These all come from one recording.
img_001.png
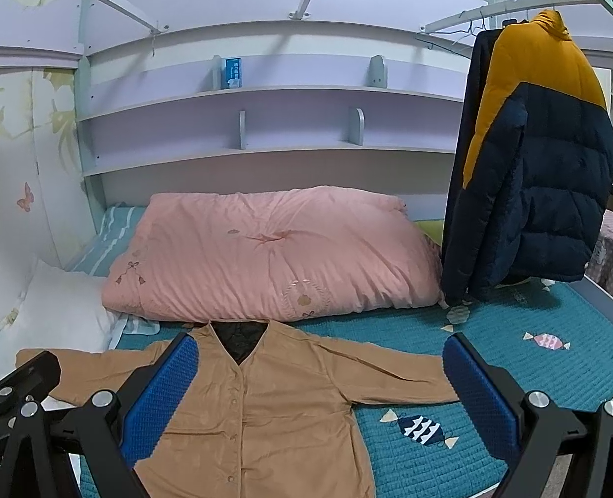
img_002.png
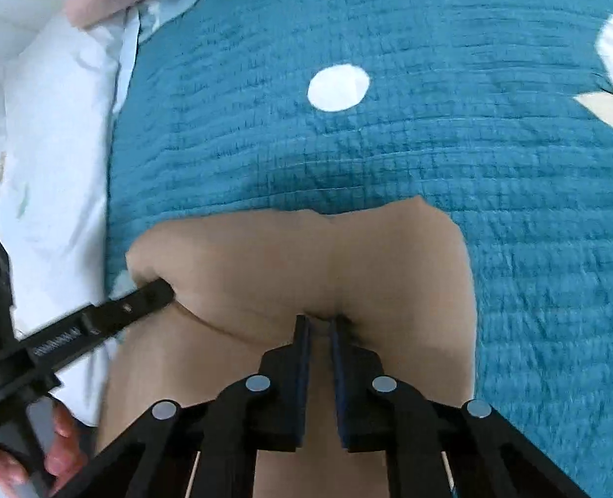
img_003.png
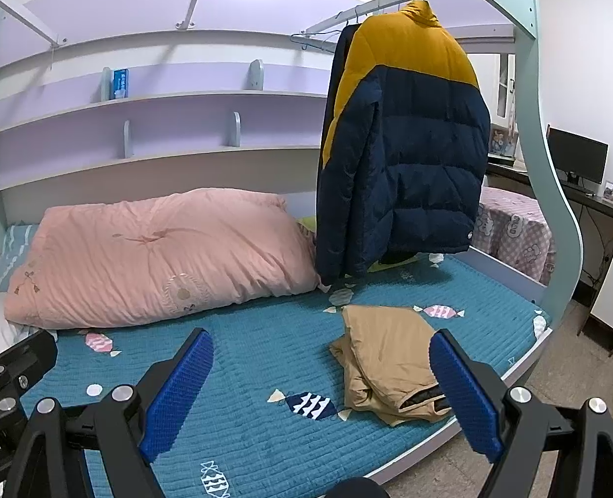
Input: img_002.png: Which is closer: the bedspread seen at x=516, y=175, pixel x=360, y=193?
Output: bedspread seen at x=516, y=175
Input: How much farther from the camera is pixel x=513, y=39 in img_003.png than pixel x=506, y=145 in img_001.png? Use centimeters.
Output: 30.3
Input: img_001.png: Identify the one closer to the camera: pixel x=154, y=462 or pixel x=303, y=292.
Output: pixel x=154, y=462
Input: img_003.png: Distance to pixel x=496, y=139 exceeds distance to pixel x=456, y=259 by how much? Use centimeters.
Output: 70.7
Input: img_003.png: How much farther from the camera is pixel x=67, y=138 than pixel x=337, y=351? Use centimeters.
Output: 28.1
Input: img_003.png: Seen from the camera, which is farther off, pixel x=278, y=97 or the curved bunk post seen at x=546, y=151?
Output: pixel x=278, y=97
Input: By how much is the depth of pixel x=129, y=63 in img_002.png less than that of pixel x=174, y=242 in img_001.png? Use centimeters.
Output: 53.5
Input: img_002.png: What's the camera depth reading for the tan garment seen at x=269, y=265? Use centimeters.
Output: 13.0
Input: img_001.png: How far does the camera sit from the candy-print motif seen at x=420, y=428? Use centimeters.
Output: 52.6
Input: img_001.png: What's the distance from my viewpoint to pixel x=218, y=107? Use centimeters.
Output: 110.5
